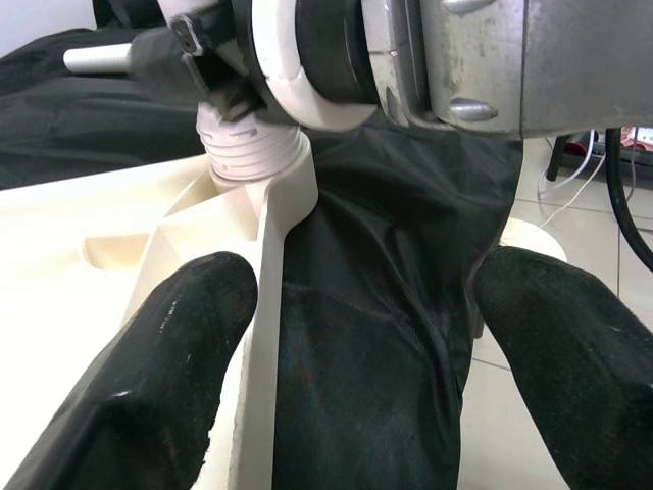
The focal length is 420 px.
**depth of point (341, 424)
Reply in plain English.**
Point (341, 424) appears at a camera distance of 147 millimetres.

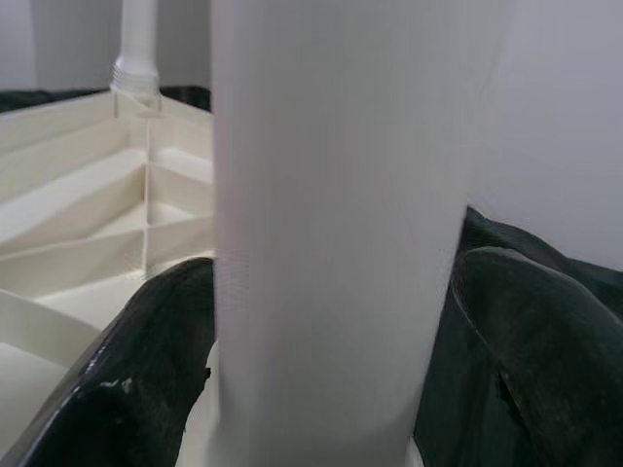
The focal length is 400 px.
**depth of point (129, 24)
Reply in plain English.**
Point (129, 24) appears at a camera distance of 392 millimetres.

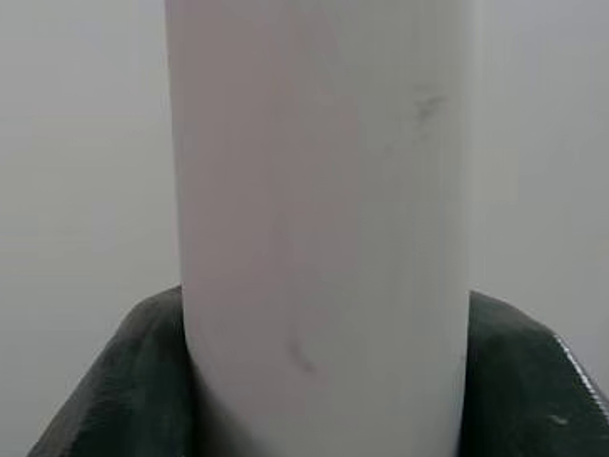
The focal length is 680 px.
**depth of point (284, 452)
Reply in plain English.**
Point (284, 452) appears at a camera distance of 64 millimetres.

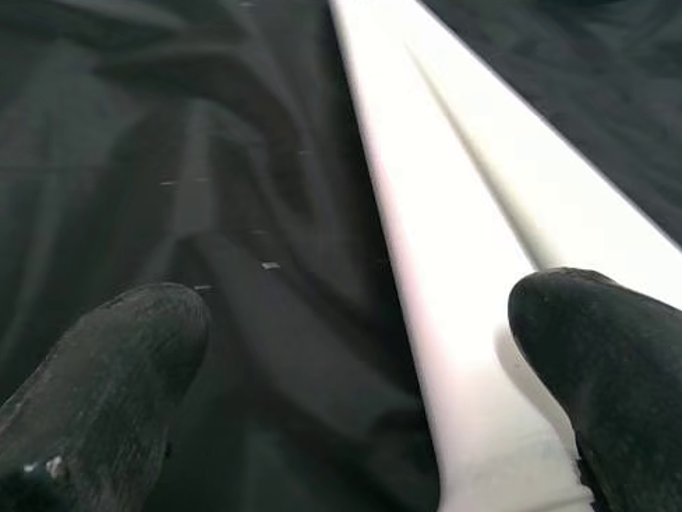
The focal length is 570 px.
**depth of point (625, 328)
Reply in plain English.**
Point (625, 328) appears at a camera distance of 74 millimetres.

